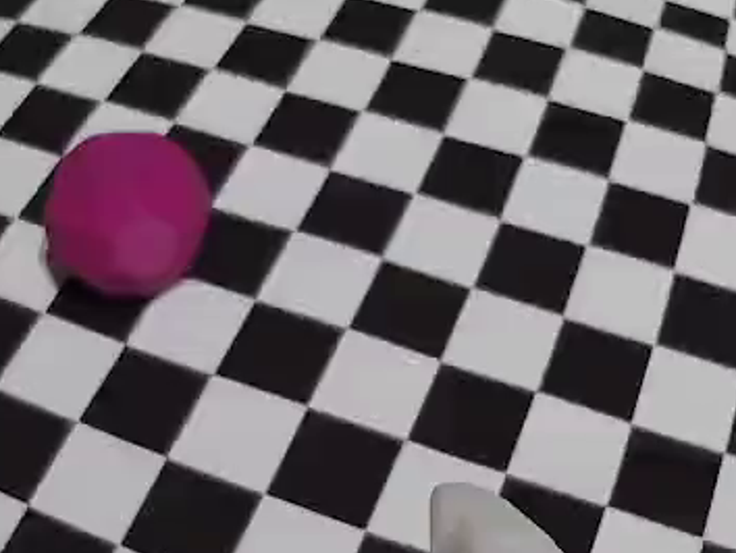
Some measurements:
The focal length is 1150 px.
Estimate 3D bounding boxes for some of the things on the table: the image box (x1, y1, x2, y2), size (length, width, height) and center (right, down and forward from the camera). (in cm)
1. magenta ball: [46, 133, 212, 297]; [3.2, 2.6, 2.9]; [-4.7, -0.9, 22.7] cm

